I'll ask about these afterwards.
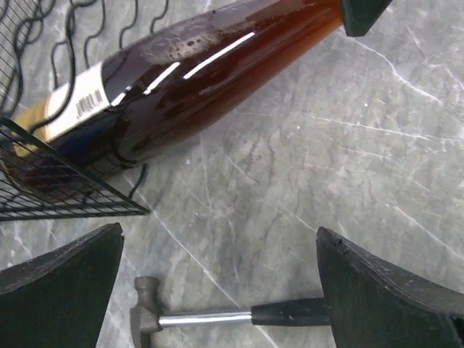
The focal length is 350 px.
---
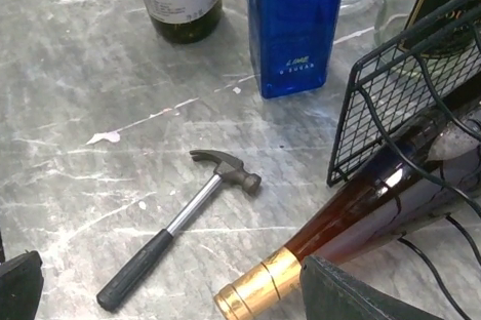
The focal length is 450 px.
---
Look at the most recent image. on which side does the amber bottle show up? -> right
